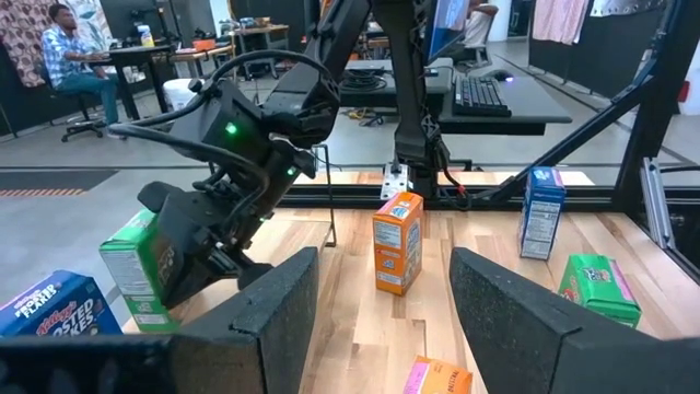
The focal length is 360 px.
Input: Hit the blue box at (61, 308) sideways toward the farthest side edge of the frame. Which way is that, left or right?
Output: right
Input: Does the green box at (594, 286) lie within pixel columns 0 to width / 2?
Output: no
